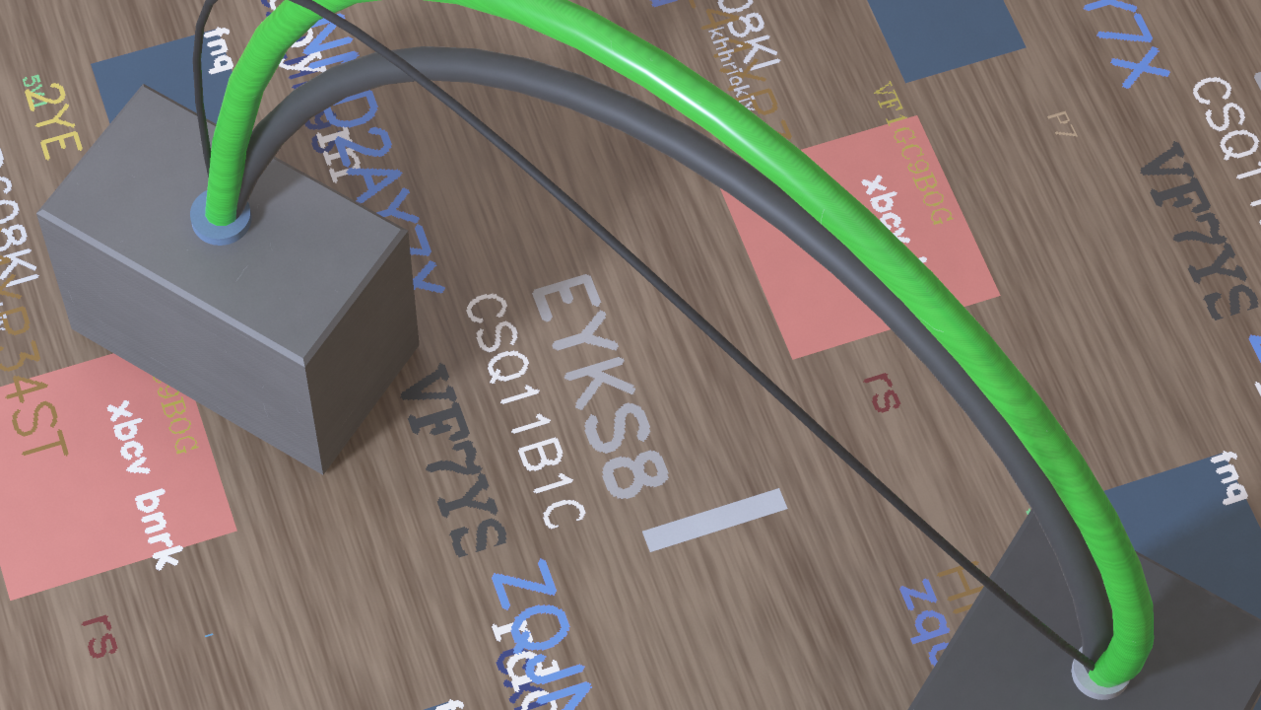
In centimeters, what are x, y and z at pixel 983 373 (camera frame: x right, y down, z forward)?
(11.1, 0.6, 97.7)

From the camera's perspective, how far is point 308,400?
1.201 metres

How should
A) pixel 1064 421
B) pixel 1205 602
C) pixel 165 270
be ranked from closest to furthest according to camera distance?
1. pixel 1205 602
2. pixel 165 270
3. pixel 1064 421

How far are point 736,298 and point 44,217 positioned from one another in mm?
290

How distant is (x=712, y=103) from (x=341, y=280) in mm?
261

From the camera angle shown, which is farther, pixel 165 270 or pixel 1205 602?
pixel 165 270

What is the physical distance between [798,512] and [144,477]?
266mm

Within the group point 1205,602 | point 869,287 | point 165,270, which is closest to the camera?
point 869,287

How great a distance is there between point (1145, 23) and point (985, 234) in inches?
5.20

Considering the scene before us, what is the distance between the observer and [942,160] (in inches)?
52.58

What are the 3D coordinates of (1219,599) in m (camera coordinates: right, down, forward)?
(0.208, 0.086, 1.099)

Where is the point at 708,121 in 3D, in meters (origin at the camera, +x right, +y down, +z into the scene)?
(0.025, -0.073, 0.976)

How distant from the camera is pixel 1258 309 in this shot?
1304 mm

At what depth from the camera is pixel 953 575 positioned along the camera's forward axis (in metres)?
1.245

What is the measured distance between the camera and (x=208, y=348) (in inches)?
47.93

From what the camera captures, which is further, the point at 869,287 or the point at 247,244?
the point at 247,244

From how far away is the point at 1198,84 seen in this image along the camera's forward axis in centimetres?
135.6

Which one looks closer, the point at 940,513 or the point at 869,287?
the point at 869,287

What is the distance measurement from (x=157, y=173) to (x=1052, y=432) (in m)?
0.403

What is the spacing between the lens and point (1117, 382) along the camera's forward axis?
128.7cm

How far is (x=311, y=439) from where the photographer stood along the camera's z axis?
1.234 metres

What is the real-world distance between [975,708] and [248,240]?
1.107ft

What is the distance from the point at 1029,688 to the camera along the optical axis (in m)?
1.081
